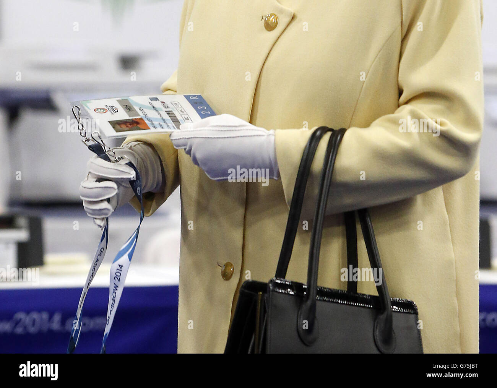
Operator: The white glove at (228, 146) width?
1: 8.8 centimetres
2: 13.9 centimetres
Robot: 1
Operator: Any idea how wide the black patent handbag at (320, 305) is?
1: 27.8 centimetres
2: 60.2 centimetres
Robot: 1
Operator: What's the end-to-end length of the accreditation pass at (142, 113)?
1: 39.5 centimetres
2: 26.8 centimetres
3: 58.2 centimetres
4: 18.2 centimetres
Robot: 4
